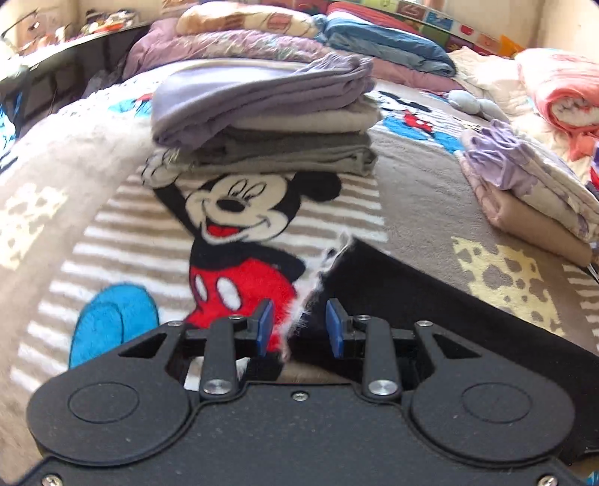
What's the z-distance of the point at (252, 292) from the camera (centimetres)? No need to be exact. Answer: ~20 cm
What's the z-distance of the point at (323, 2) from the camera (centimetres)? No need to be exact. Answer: ~102 cm
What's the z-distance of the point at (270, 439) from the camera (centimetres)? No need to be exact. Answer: ~4 cm
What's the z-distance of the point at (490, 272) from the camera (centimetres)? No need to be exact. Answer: ~25 cm
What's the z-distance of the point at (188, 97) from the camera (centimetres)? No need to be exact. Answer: ~24 cm
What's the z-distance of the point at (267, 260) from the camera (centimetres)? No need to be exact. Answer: ~22 cm
